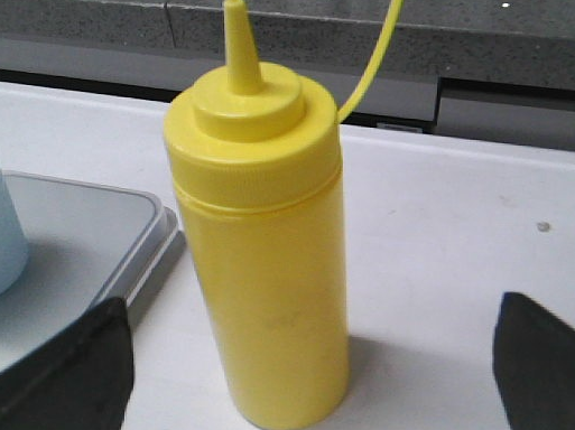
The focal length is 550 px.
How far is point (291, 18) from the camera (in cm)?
42.6
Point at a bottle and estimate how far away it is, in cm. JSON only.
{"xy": [252, 131], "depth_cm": 17.2}
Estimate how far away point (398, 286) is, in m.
0.34
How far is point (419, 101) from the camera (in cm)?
45.7
